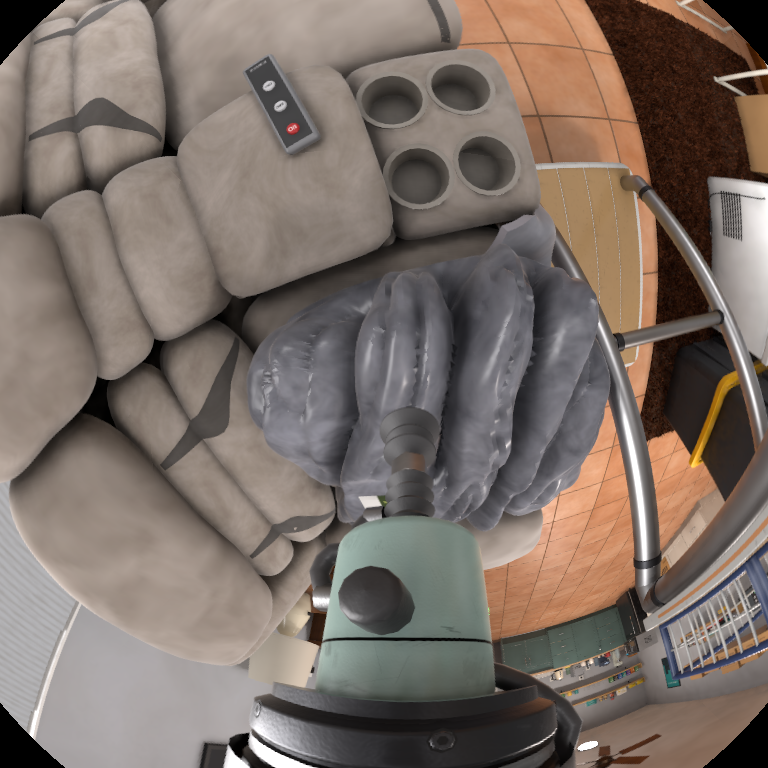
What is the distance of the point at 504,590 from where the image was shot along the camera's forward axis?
2.288 m

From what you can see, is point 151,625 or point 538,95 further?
point 538,95

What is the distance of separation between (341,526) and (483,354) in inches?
22.74

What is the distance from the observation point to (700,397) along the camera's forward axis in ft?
2.597

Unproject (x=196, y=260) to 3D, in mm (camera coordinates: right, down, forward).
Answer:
(-260, -172, 337)

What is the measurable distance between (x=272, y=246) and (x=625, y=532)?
9.948 ft

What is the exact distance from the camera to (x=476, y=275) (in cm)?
29.5

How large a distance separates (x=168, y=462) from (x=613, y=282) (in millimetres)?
1217

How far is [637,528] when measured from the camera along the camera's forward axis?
33.8 cm

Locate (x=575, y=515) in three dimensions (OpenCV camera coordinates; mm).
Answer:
(1279, 878, 1594)

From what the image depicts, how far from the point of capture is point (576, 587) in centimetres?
243.0

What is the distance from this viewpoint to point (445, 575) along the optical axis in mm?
53

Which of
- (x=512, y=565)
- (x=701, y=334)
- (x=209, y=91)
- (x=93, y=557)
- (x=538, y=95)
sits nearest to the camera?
(x=93, y=557)

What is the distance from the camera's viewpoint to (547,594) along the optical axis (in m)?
2.466

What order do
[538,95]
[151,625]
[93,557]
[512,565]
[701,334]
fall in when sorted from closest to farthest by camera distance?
[93,557]
[151,625]
[538,95]
[701,334]
[512,565]

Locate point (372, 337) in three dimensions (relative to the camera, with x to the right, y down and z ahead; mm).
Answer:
(-11, -43, 274)

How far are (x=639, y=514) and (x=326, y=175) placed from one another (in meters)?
0.680

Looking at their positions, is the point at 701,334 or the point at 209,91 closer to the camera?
the point at 209,91

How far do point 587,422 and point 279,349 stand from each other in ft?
1.313

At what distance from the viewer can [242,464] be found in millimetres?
460

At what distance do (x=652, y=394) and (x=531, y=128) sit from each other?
1.289m

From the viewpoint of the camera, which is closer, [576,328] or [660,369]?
[576,328]

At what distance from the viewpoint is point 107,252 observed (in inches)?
9.81
